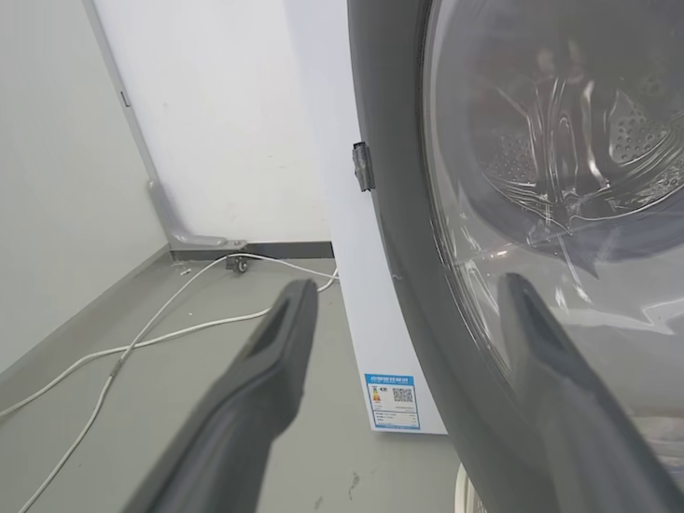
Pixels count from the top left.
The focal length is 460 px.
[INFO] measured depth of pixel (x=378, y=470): 66.0 centimeters.
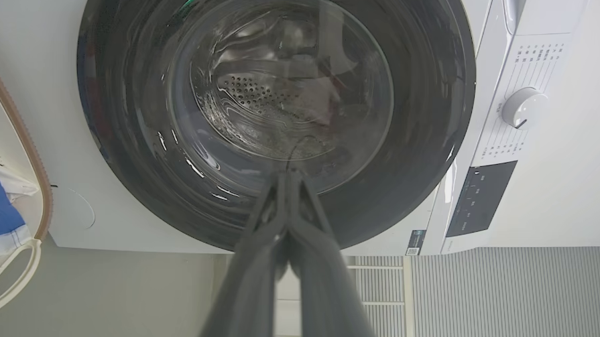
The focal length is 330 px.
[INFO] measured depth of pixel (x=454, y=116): 40.1 centimeters.
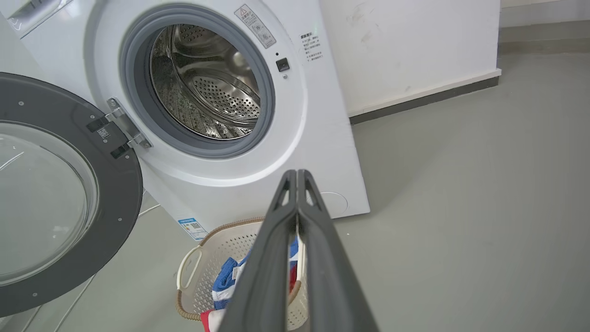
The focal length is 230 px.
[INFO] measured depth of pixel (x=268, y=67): 45.3 centimeters.
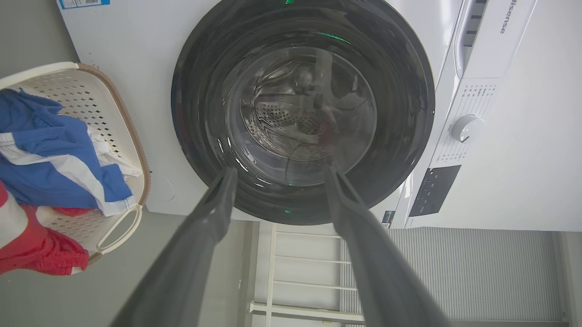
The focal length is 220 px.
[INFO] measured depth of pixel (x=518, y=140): 47.7 centimeters.
